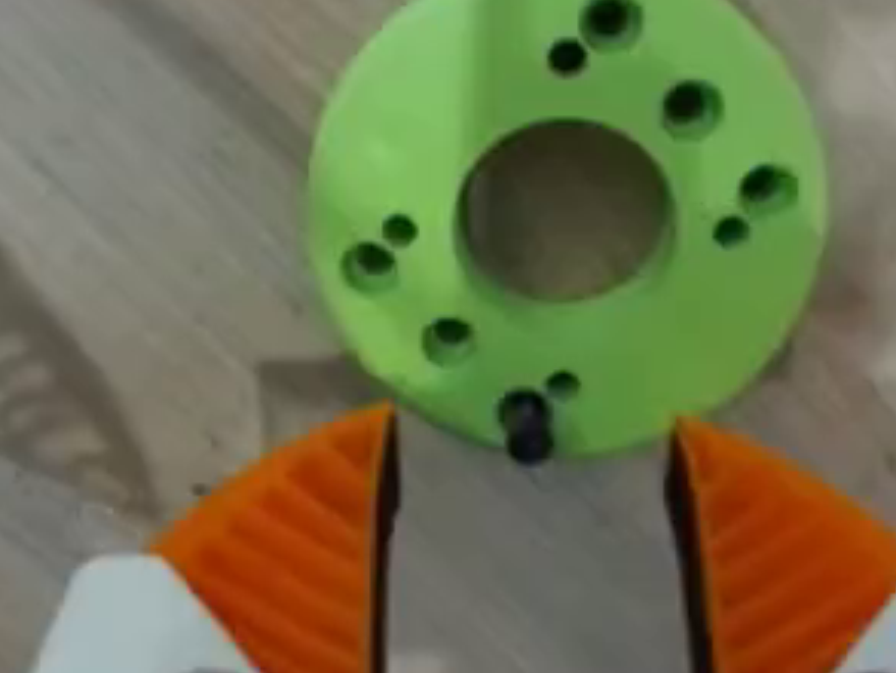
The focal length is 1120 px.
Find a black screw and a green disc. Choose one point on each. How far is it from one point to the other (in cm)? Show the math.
Black screw: pixel (521, 408), depth ~ 20.0 cm
Green disc: pixel (570, 35), depth ~ 17.6 cm
Offset across the image ~ 5.9 cm
Depth offset = 20.0 - 17.6 = 2.4 cm
Distance = sqrt(offset across the image**2 + depth offset**2) = sqrt(5.9**2 + 2.4**2) = 6.4 cm
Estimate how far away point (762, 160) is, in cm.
18.3
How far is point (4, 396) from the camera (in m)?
0.225
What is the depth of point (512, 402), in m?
0.203
